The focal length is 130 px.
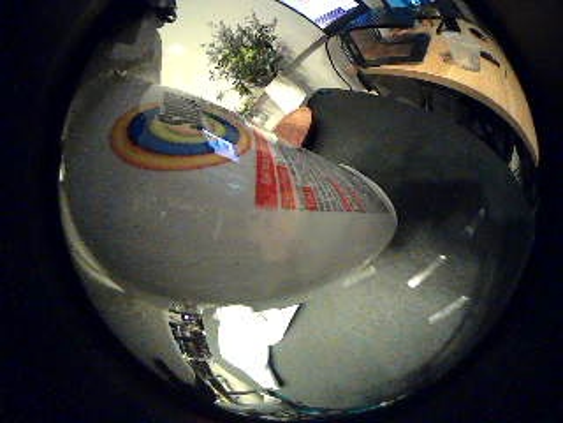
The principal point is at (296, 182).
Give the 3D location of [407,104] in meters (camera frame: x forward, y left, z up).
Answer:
(0.178, -0.197, 0.137)

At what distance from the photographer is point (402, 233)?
12.3 centimetres

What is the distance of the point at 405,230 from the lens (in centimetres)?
12.2

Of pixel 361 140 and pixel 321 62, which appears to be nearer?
pixel 361 140

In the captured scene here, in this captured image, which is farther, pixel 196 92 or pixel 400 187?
pixel 196 92

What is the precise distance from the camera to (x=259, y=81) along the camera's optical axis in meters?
0.358

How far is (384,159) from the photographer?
0.590ft

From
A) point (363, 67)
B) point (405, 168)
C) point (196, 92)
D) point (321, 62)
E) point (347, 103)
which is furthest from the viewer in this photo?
point (321, 62)

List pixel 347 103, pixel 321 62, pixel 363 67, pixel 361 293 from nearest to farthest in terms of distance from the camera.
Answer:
pixel 361 293 → pixel 347 103 → pixel 363 67 → pixel 321 62

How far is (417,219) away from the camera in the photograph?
11.6 cm

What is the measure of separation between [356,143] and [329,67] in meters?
0.507

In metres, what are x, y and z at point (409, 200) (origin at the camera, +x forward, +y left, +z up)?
(0.133, -0.135, -0.026)

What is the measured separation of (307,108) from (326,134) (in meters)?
0.117

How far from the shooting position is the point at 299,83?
0.502m

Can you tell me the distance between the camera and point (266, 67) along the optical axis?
12.12 inches

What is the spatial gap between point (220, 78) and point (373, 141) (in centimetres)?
58.4

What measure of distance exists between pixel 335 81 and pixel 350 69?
0.096m

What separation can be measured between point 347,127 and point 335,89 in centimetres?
23.3

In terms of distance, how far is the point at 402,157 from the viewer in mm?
160

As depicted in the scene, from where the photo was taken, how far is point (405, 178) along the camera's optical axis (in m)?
0.146

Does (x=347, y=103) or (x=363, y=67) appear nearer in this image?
(x=347, y=103)

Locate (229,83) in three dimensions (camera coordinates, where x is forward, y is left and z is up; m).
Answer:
(0.417, 0.284, 0.383)

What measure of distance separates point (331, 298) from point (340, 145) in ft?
0.866
